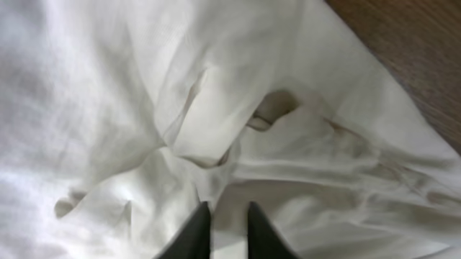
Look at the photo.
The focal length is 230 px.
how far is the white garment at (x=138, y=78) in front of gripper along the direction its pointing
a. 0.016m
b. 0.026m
b
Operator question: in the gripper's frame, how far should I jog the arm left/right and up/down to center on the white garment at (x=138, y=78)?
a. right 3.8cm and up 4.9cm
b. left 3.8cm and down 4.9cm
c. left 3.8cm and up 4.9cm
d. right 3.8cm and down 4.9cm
c
